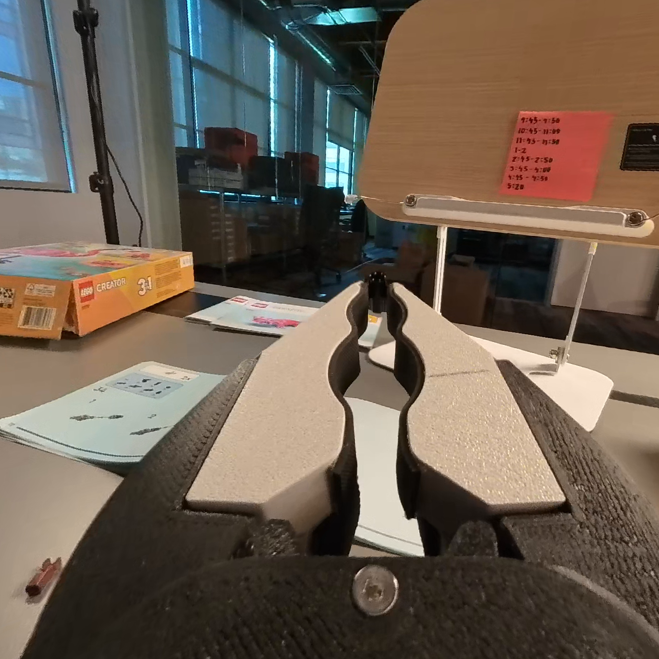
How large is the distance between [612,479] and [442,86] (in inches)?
16.51

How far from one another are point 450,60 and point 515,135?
10.9 cm

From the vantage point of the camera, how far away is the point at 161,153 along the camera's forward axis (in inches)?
135.92

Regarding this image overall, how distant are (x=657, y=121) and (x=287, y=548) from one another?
40.5cm

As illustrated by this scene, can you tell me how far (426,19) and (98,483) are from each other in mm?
492

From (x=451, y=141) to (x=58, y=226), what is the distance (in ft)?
11.629

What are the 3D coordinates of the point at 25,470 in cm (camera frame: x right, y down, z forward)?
(-16.9, 7.9, 24.8)

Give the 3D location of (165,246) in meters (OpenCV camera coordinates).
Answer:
(-1.400, -0.758, 3.654)

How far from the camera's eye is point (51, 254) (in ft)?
1.769

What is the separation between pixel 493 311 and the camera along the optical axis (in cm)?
327.6

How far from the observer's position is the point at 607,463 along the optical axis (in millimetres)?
65

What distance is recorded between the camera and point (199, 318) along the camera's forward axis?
1.667 feet

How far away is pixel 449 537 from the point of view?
72mm

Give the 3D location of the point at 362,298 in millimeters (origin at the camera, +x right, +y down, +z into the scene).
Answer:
(12, -11, 125)

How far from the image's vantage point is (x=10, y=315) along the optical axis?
1.382 feet

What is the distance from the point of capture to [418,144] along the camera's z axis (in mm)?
385

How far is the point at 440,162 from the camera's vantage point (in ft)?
1.218

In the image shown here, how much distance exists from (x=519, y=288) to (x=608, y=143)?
13.042ft
